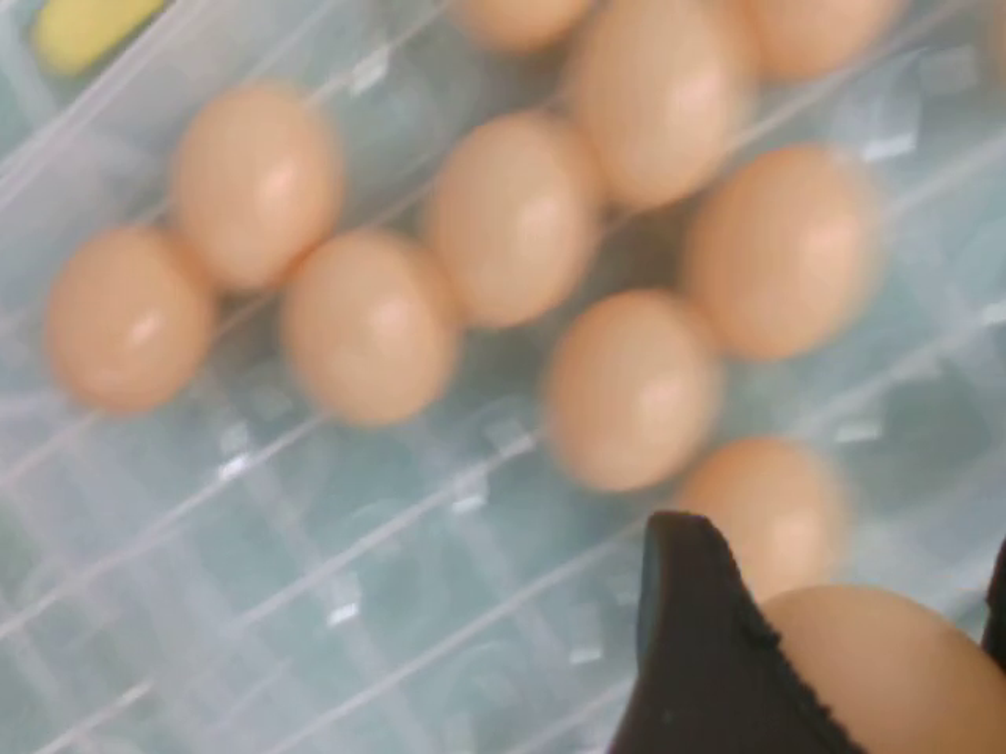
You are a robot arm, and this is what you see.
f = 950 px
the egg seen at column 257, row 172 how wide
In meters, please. 0.05 meters
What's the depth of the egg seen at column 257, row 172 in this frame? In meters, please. 0.25 meters
